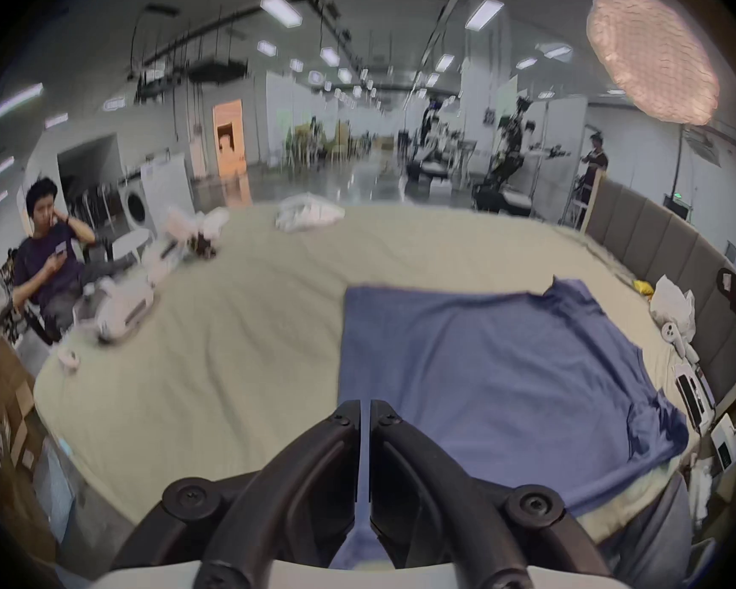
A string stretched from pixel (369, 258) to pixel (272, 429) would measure 42.8 centimeters.
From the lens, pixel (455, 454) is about 22.1 centimeters away.
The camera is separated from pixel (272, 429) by 24.2 centimeters.
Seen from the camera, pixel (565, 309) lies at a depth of 40.8 centimeters.
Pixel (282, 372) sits 30.9 centimeters from the camera.
